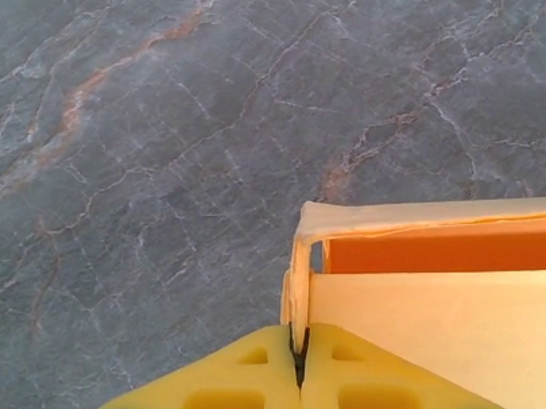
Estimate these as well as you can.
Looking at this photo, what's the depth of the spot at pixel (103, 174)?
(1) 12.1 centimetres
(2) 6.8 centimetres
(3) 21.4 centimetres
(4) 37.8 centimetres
3

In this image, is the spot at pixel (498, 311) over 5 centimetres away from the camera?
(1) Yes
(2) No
1

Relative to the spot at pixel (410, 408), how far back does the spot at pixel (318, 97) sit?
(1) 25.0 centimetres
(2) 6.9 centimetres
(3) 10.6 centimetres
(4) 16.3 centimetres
4

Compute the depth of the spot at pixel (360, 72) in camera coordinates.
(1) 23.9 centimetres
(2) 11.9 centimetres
1

